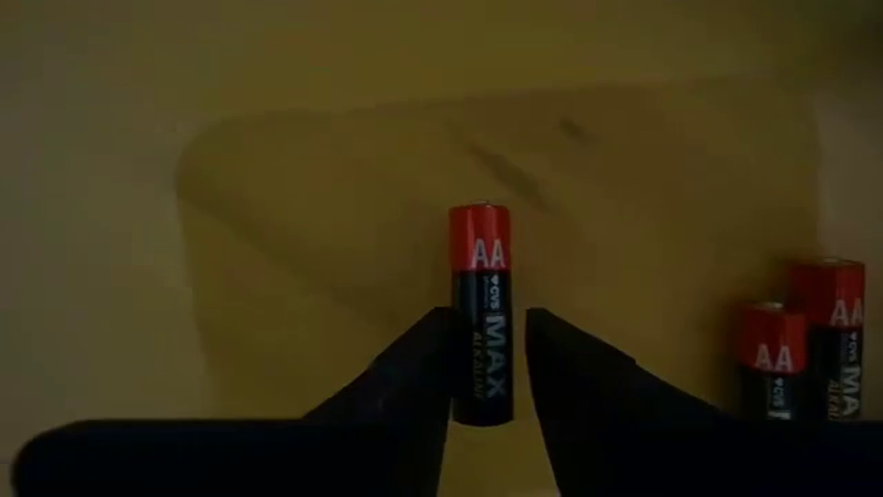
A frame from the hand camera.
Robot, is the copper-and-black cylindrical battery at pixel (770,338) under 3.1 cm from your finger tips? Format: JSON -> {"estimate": false}
